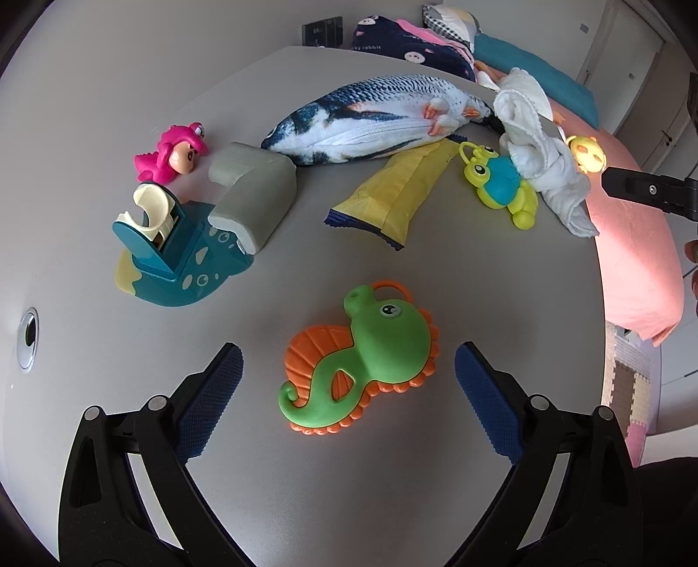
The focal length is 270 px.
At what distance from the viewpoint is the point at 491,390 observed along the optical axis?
7.6cm

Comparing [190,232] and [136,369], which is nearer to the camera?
[136,369]

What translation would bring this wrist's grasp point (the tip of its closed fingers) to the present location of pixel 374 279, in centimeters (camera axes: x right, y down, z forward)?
(1.3, -3.4, 1.7)

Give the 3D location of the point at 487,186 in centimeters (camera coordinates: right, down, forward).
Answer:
(9.6, -6.4, 16.3)

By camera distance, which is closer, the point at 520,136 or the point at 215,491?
the point at 215,491

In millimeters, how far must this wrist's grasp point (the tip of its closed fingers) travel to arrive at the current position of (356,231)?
70

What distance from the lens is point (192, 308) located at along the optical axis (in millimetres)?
133

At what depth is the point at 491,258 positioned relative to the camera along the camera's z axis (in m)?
0.159

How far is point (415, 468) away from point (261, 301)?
118mm

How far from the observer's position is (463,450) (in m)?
0.108

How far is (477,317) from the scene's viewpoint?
0.141m

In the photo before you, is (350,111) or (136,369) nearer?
(136,369)

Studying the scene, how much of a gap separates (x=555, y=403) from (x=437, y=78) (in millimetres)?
270

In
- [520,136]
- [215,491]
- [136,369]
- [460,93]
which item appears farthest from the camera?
[460,93]

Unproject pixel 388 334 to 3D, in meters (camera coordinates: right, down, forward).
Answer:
(0.015, 0.022, 0.105)

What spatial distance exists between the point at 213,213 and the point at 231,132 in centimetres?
13.3

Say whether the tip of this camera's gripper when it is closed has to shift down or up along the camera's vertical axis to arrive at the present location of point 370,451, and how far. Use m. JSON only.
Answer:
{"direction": "down", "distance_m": 0.046}

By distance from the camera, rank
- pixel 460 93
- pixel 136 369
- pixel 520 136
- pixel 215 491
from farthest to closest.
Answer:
pixel 460 93 → pixel 520 136 → pixel 136 369 → pixel 215 491

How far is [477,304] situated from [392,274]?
5.3 cm

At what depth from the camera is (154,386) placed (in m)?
0.111

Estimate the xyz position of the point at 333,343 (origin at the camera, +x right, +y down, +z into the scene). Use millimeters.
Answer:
(-7, 27, 108)

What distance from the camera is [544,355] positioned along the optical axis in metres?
0.132

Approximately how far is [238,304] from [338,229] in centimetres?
7.3

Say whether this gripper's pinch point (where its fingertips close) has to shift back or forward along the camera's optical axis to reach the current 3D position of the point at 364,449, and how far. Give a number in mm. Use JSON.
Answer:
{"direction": "back", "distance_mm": 23}

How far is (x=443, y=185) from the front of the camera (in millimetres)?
186

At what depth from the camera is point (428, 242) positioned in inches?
6.34

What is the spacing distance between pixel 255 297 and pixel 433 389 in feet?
0.342
